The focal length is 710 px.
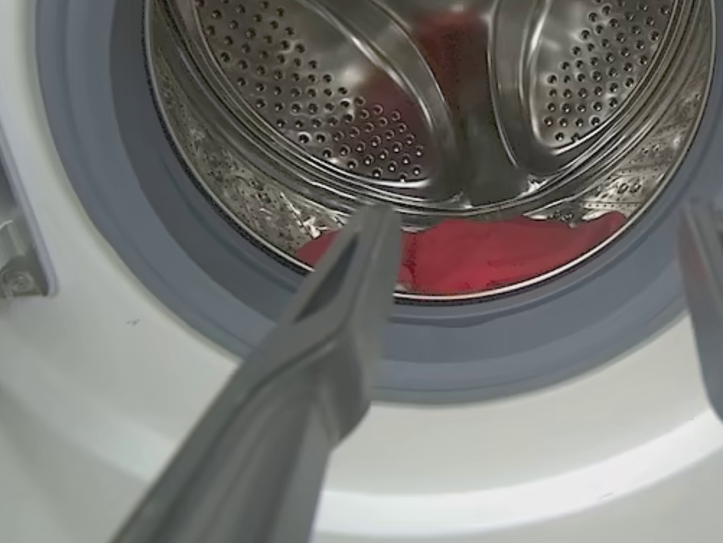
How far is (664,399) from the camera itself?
0.41 meters

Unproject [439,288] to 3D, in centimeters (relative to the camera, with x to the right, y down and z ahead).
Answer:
(5.4, 1.2, 50.8)

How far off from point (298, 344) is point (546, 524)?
1.287ft

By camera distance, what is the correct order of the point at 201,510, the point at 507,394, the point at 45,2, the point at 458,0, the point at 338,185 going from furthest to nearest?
the point at 338,185 → the point at 458,0 → the point at 507,394 → the point at 45,2 → the point at 201,510

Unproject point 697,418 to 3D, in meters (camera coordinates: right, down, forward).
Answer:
(0.198, 0.091, 0.407)

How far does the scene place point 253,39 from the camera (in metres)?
0.72

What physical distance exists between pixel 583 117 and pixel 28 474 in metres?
0.56

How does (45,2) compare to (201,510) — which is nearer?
(201,510)

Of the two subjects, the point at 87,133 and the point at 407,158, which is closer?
the point at 87,133

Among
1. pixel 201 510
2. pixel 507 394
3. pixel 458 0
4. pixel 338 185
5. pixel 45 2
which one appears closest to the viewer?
pixel 201 510

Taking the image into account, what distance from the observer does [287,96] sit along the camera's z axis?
0.75 m

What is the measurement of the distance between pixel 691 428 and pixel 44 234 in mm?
360

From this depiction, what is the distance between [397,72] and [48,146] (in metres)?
0.42

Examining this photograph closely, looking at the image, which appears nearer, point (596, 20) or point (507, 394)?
point (507, 394)

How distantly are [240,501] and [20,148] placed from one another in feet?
1.04

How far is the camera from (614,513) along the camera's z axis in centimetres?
42.9

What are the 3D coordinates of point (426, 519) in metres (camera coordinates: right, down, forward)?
(0.040, 0.147, 0.447)

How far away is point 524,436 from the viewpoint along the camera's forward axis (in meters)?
0.43

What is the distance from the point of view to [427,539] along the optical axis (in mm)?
447

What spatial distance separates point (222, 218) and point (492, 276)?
0.18 m

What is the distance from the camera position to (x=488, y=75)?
701 millimetres

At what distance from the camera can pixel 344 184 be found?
31.29 inches

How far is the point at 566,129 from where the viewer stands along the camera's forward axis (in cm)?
72.9
